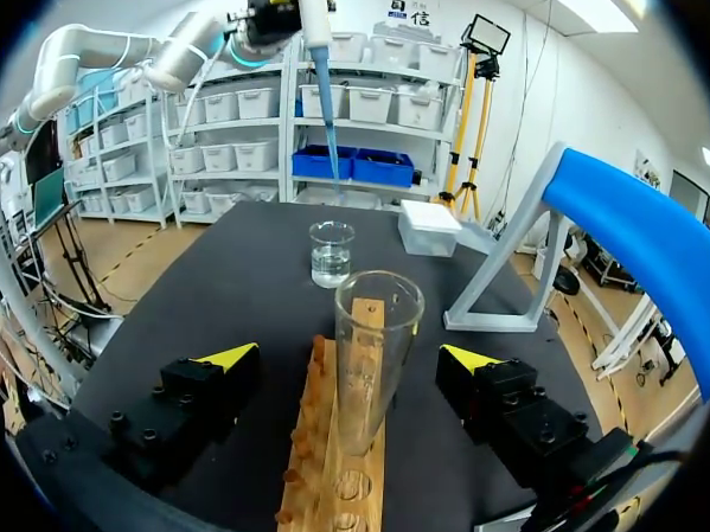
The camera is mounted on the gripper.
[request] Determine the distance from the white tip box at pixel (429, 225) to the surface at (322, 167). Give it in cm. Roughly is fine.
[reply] about 137 cm
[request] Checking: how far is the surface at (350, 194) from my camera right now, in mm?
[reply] about 2068 mm
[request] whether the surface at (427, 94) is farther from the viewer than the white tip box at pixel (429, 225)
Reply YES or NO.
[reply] YES
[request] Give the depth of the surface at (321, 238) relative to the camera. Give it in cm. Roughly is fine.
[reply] about 36 cm
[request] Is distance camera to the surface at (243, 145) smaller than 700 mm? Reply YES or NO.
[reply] NO
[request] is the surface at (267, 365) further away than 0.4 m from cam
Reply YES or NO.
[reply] NO
